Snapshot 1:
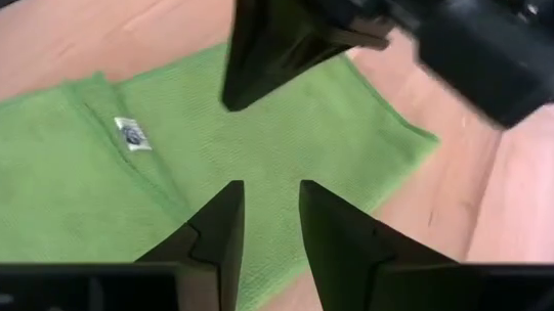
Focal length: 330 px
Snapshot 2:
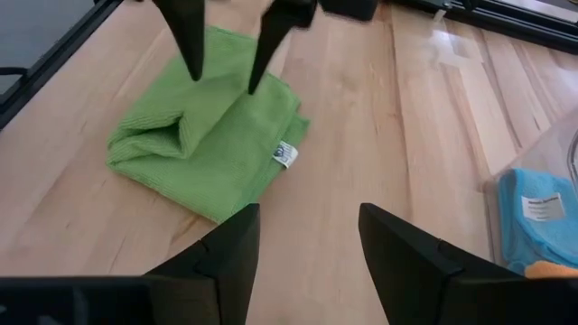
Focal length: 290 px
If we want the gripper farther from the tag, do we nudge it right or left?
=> Left
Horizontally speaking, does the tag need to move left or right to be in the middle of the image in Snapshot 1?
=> Right
